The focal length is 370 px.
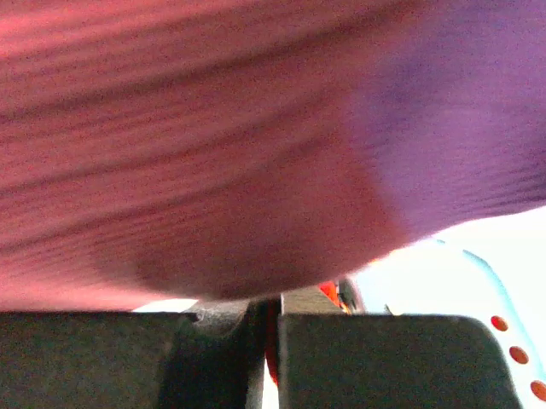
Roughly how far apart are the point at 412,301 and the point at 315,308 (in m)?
0.111

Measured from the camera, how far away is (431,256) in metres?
0.189

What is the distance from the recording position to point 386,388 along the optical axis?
2.9 centimetres

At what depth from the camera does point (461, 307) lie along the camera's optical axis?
6.63 inches

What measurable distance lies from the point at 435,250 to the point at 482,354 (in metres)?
0.173

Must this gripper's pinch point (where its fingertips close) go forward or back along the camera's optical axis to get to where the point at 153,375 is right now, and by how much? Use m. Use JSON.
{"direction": "back", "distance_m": 0.117}

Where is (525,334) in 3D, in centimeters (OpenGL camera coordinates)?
(10.8, -5.6, -15.1)

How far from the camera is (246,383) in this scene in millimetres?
65

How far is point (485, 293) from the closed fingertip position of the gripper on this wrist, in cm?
10.6

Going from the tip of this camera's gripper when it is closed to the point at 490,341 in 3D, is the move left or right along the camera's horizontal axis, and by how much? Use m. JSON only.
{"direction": "right", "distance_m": 0.019}

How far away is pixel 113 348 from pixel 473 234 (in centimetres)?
18.6

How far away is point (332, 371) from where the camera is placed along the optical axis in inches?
1.20

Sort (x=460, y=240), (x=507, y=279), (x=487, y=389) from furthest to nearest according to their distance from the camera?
(x=460, y=240) → (x=507, y=279) → (x=487, y=389)

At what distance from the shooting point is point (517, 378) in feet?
0.472

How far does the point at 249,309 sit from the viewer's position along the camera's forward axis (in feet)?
0.270

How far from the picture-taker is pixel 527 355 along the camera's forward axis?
148 mm

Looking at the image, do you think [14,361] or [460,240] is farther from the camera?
[460,240]

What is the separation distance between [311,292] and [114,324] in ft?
0.201

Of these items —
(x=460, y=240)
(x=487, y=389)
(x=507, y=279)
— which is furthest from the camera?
(x=460, y=240)

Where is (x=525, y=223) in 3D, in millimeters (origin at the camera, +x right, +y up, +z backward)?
(104, -8, -146)

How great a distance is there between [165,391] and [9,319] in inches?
0.64

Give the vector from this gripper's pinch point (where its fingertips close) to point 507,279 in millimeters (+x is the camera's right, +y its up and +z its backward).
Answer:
(105, -15, -11)

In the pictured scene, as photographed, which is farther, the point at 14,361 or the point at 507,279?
the point at 507,279

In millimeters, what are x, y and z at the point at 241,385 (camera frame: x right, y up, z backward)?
(-5, -30, -61)

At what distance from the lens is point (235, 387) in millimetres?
59
